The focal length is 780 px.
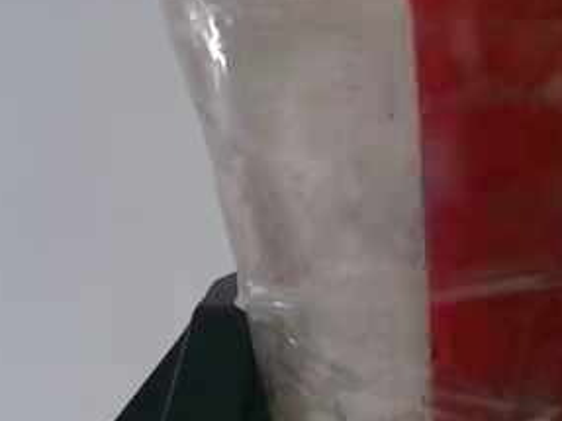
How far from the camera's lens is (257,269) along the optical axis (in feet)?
0.223

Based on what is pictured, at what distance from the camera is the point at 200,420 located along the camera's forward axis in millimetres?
67

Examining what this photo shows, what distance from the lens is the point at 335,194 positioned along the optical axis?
6.1 cm

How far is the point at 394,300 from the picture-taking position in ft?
0.200

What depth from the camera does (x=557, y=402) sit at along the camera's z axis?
0.204 feet

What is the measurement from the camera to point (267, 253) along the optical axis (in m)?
0.066
